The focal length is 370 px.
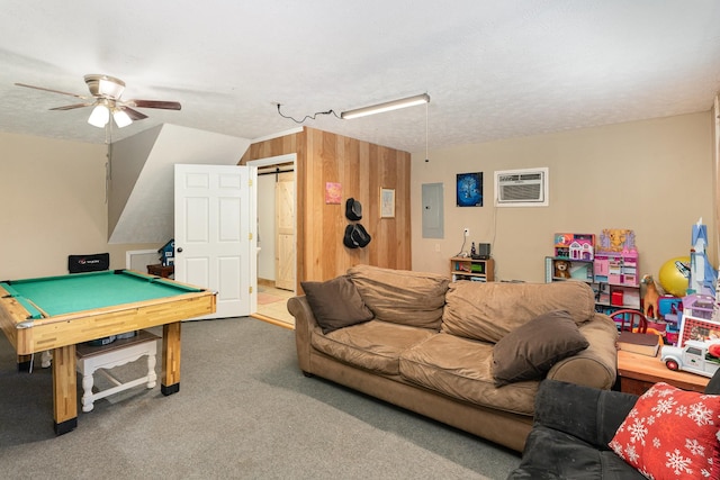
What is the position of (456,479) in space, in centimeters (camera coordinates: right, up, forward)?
(50, -123, 190)

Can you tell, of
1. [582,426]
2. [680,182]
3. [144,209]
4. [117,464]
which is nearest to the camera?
[582,426]

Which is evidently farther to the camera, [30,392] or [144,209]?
[144,209]

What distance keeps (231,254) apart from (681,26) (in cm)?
483

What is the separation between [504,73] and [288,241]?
4794 millimetres

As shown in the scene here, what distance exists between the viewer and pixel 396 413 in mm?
2559

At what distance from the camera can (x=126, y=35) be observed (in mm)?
2285

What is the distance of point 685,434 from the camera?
1.24 meters

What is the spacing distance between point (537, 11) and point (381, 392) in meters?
2.54

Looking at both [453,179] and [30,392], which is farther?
[453,179]

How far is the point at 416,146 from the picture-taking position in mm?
5777

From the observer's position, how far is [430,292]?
3.05 meters

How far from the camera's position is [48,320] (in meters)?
2.02

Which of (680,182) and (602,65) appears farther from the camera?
(680,182)

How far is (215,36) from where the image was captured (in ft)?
7.56

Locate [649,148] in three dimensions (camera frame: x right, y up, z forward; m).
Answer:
(3.34, 1.05, 4.25)

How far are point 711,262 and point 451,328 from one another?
3.04 meters

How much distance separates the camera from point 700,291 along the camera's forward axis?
2.93 metres

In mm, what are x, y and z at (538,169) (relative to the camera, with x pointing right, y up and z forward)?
(2421, 962, 5016)

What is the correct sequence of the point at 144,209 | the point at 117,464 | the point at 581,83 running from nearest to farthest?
the point at 117,464 → the point at 581,83 → the point at 144,209

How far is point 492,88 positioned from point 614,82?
101 centimetres

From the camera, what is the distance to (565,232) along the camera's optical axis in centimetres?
485

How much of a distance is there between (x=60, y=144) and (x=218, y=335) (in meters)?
3.49
